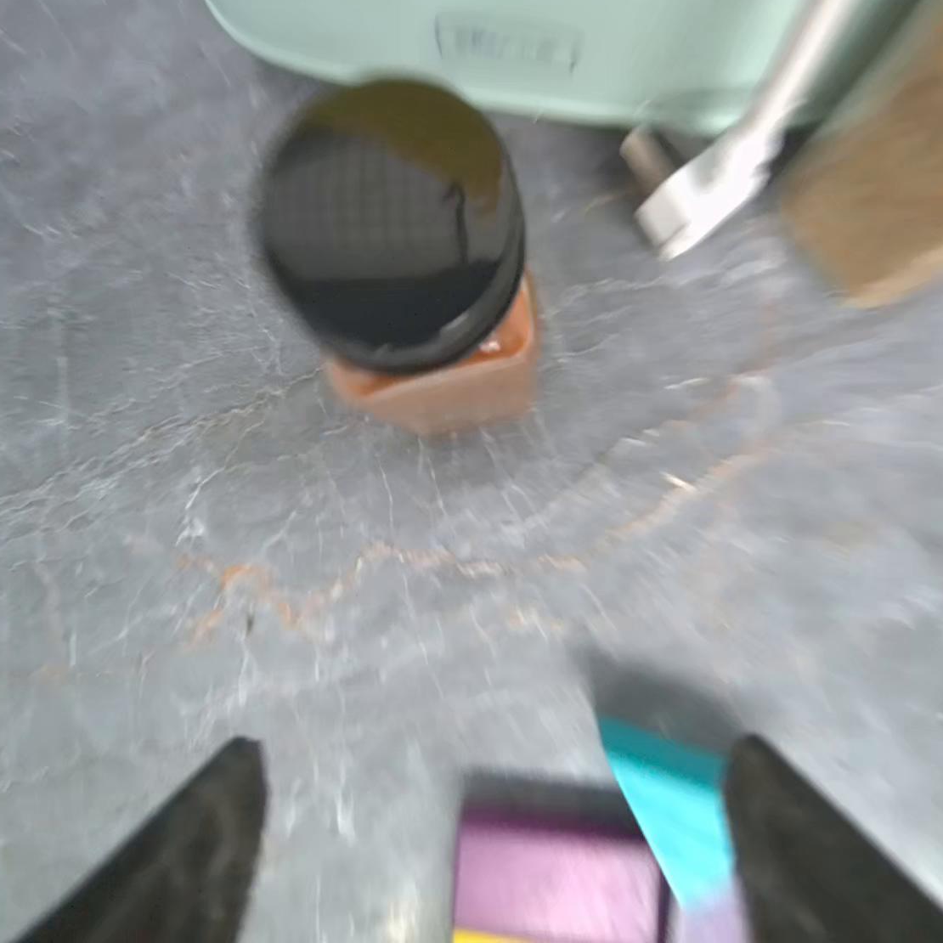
Say whether the arm needs to shift left or right to align with the teal triangle.
A. right
B. left
A
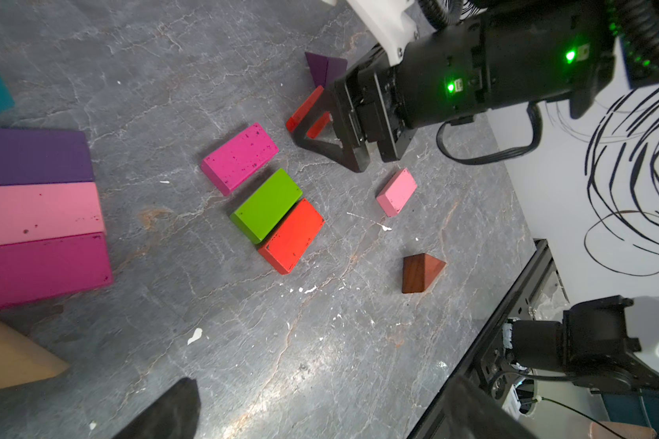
Say whether the arm needs to shift left or right to align with the green block at (x=261, y=212).
A. left
B. right
A
